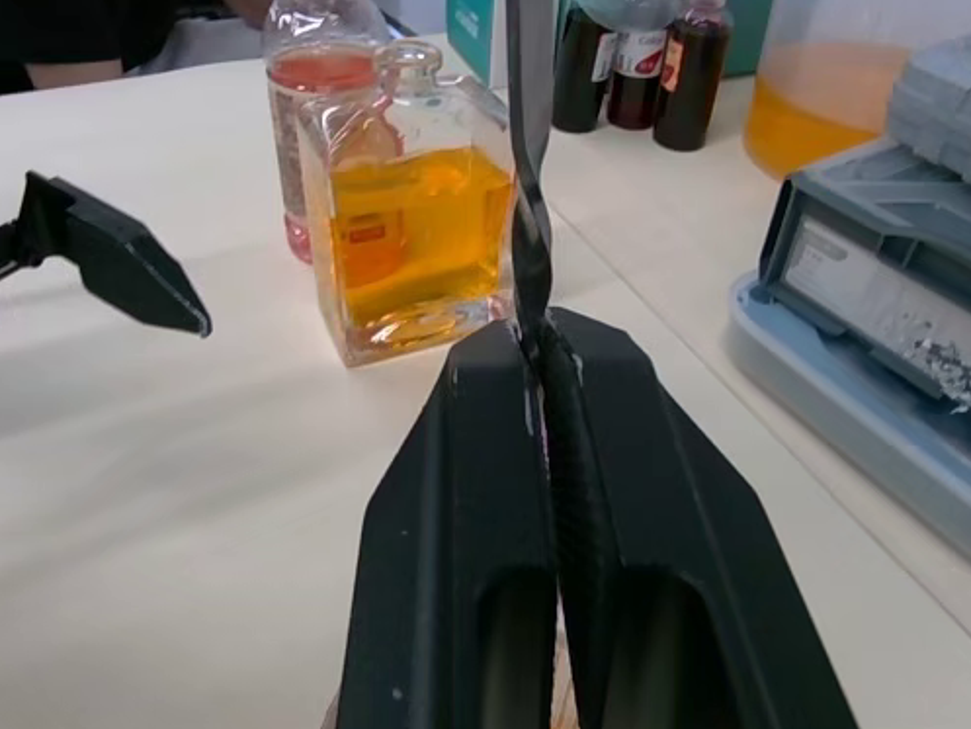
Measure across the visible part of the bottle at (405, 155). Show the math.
Physical span ≈ 14.0 cm
Endpoints: (393, 44), (428, 345)
Span in pixels = sqrt((428 - 393)^2 + (345 - 44)^2) = 303 px
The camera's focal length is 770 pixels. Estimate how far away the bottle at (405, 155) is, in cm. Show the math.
Distance = focal length * physical span / span in pixels = 770 * 14.0 / 303 = 35.6 cm
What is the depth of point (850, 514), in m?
0.31
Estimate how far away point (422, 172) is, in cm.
32.7
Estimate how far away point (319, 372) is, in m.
0.36
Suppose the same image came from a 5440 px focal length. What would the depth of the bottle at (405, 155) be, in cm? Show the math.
Distance = focal length * physical span / span in pixels = 5440 * 14.0 / 303 = 251.4 cm
